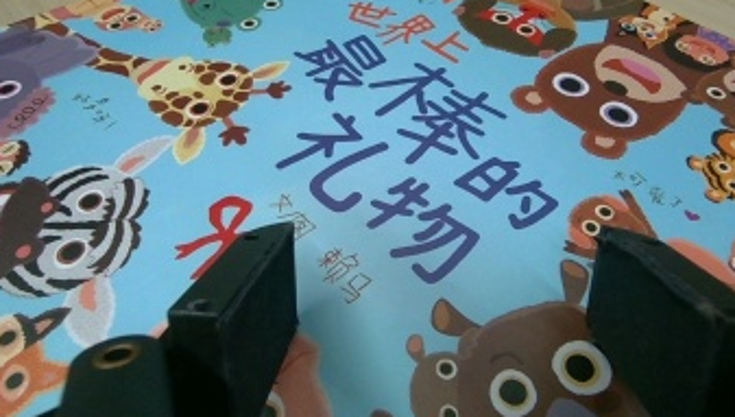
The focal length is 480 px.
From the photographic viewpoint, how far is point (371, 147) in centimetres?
13.6

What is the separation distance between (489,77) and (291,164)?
71 mm

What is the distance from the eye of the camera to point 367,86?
6.01 inches

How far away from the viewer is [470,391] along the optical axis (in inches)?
3.71

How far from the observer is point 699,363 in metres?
0.058

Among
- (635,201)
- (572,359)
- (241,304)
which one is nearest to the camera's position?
(241,304)

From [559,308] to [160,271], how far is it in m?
0.093

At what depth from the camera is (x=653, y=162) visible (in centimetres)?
12.8

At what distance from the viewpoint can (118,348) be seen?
6.4 centimetres

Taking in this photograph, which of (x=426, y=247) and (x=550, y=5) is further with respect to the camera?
(x=550, y=5)

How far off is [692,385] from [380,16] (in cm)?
15.5

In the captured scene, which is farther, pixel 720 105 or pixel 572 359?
pixel 720 105

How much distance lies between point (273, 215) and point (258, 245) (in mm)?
40

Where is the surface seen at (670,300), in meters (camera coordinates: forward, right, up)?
(0.064, 0.043, -0.013)

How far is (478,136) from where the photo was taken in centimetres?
13.8

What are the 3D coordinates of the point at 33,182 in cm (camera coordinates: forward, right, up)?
(13.3, -9.0, 0.7)

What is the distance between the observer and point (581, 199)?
12.2cm

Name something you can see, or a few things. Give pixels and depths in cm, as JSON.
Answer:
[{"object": "picture book", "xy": [393, 123], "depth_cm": 14.2}]
